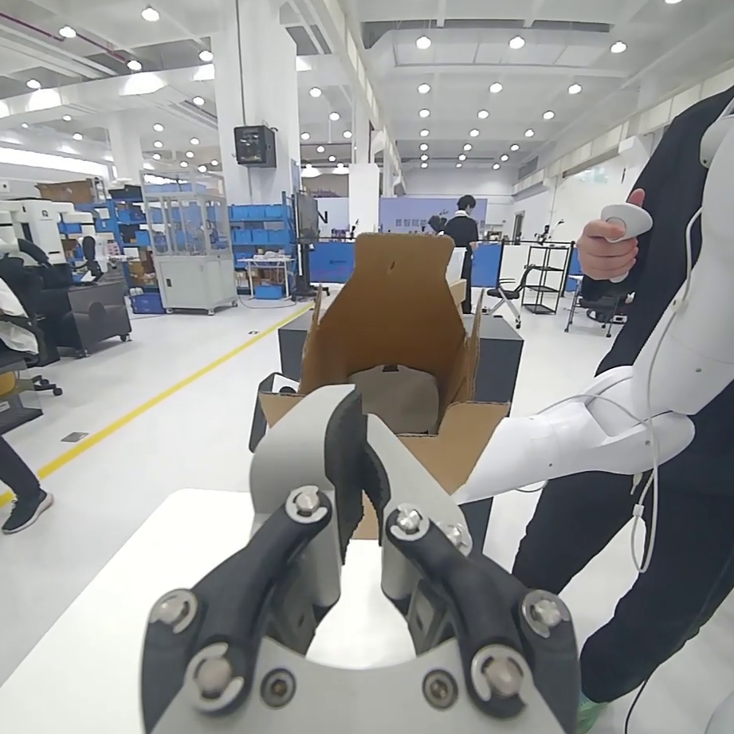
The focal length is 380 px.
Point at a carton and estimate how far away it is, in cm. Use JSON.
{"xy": [395, 312], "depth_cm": 17.2}
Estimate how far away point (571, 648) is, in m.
0.066
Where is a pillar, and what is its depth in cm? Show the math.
Position in the image: (253, 49)
Opposite edges: (216, 102), (298, 95)
Apparent size = √((298 - 216)² + (102 - 95)²) = 82 px
Physical size ≈ 109.6 cm
Depth = focal length · physical size / apparent size = 380 · 109.6 / 82 = 507.9 cm
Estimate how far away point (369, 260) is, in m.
0.148
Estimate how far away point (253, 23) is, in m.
4.489
